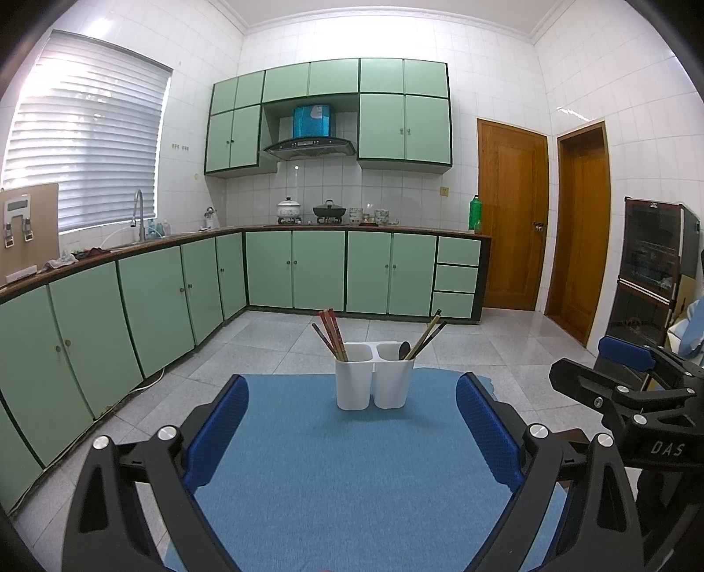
From the viewpoint of this photo, the surface at column 352, row 402 is fifty centimetres away.
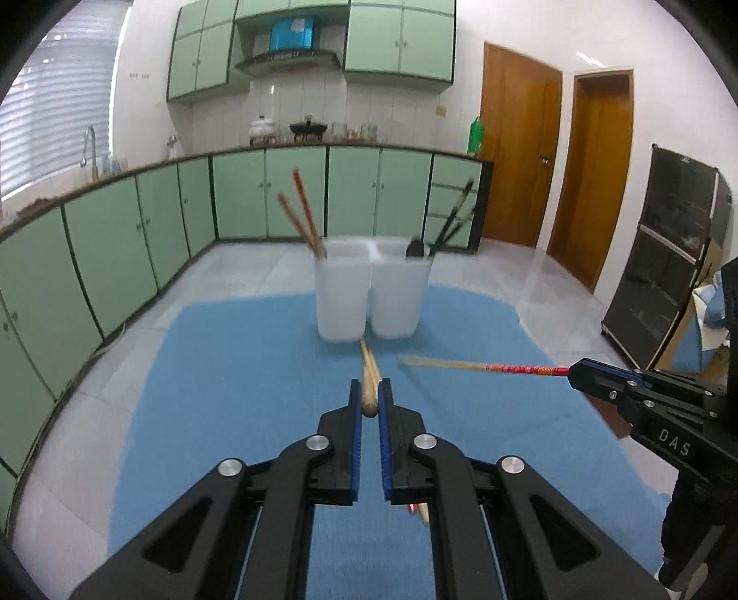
From the viewpoint of this photo, the surface at column 229, row 371 is thirty-two centimetres away.
